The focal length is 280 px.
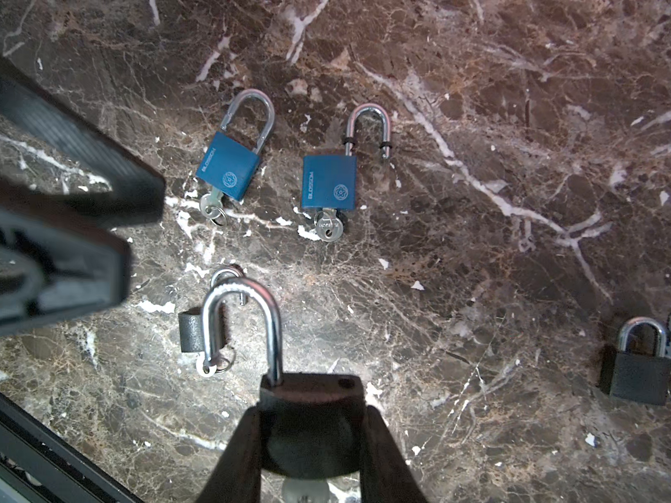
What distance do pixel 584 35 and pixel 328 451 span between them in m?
0.281

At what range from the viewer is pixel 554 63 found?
209 mm

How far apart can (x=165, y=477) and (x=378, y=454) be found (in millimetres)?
243

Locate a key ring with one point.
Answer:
[214, 369]

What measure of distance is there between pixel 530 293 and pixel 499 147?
9.7 centimetres

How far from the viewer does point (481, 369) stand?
20.8 cm

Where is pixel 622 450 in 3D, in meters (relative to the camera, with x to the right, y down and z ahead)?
(0.192, 0.126, 0.205)

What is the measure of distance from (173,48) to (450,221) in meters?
0.245

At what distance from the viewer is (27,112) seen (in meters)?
0.066

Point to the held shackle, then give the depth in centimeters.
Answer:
(273, 327), 8.2 centimeters

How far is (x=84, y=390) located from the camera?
8.36 inches

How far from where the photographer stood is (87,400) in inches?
8.35

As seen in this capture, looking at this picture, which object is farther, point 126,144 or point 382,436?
point 126,144

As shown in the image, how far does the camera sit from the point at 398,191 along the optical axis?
0.690 feet

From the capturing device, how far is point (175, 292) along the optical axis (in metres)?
0.212

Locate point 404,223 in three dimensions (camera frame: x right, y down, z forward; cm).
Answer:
(4.9, -1.8, 21.0)

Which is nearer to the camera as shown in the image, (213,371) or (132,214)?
(132,214)

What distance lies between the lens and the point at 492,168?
0.686ft

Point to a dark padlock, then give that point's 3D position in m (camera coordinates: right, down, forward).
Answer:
[309, 405], at (-0.008, 0.042, 0.080)
